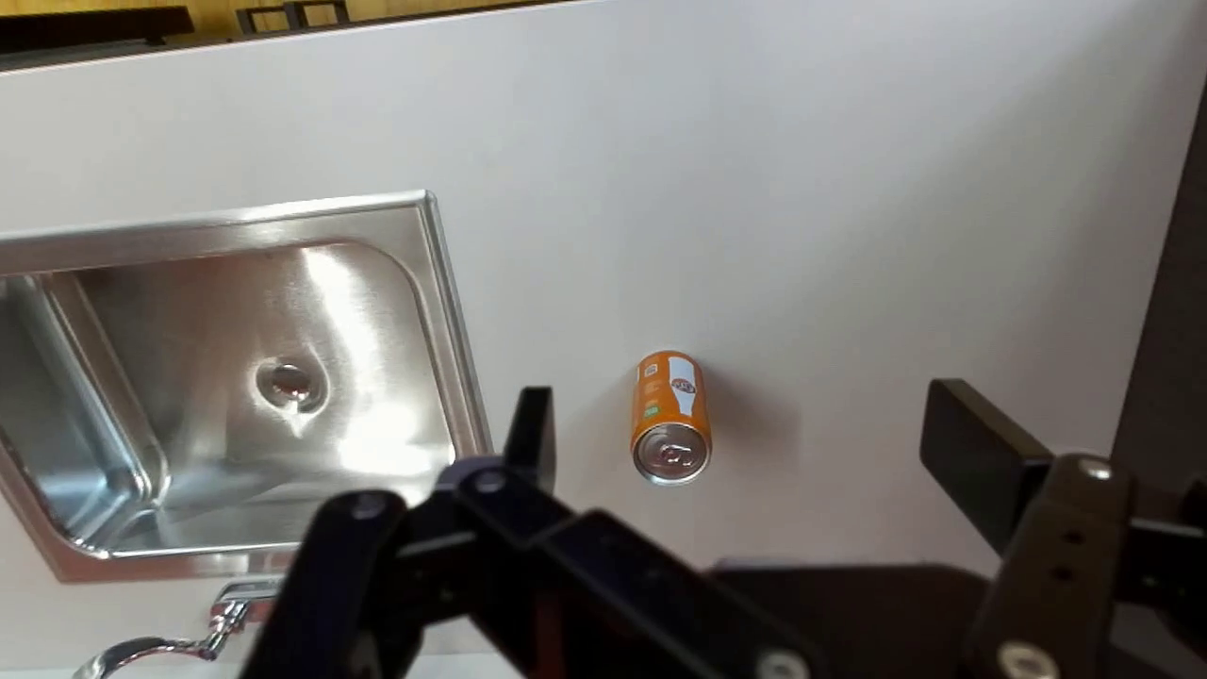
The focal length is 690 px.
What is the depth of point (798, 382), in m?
0.557
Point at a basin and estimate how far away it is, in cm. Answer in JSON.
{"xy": [237, 366], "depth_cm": 63.7}
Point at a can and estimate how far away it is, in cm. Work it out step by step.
Location: (672, 435)
Edge pixels: (632, 418), (707, 418)
Apparent size = 707 - 632 = 75 px
True size ≈ 5.3 cm
Distance = focal length * true size / apparent size = 690 * 5.3 / 75 = 48.8 cm
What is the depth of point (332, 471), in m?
0.679
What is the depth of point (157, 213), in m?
0.523
